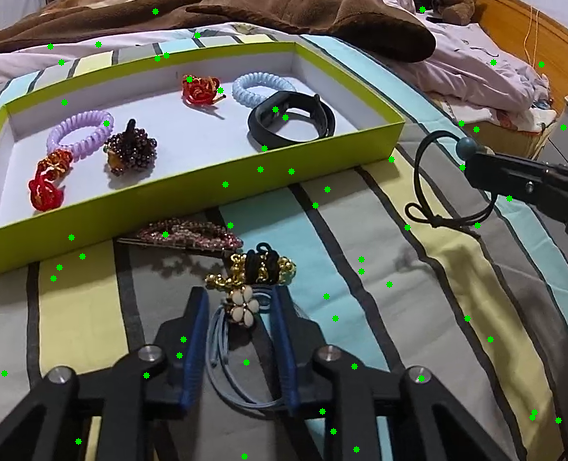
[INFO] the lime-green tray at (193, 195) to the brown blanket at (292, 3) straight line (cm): 61
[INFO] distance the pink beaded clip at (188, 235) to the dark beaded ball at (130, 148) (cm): 7
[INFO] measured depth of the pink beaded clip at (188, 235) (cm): 13
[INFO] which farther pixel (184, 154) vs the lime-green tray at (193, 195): pixel (184, 154)
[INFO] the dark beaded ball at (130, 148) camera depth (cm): 15
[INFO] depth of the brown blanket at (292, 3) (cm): 52
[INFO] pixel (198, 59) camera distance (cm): 22
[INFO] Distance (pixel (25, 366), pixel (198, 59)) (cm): 26
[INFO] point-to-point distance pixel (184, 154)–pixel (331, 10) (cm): 55
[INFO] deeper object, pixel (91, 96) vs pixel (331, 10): pixel (331, 10)
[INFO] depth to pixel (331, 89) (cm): 24
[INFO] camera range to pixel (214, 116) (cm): 21
